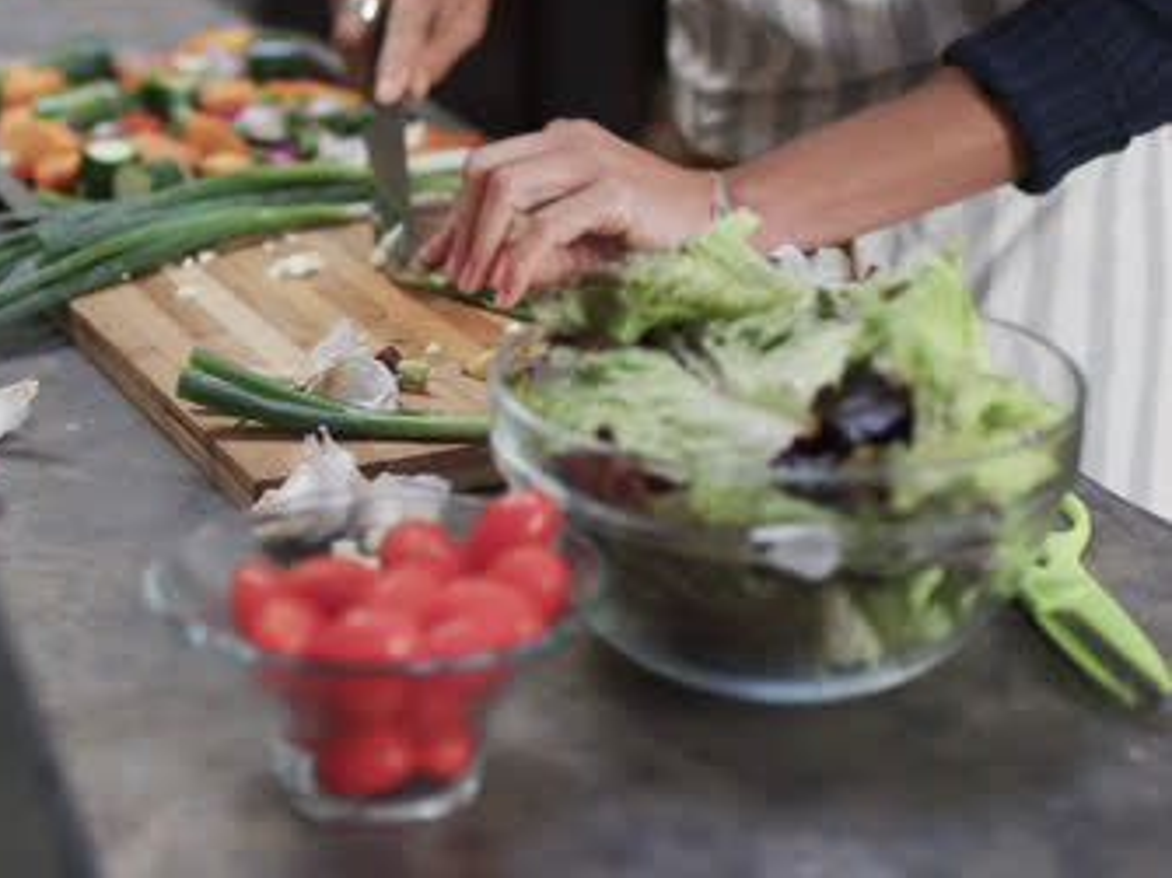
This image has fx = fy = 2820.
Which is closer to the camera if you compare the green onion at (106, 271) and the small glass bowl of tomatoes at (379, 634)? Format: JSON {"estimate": "small glass bowl of tomatoes"}
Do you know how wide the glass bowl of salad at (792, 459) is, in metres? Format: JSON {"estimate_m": 0.21}
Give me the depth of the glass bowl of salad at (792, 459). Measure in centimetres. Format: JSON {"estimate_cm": 103}
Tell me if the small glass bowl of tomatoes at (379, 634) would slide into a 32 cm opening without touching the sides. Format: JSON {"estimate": true}
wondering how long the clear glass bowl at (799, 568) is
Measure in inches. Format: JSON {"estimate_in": 8}
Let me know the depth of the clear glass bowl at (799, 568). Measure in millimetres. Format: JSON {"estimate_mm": 1011}
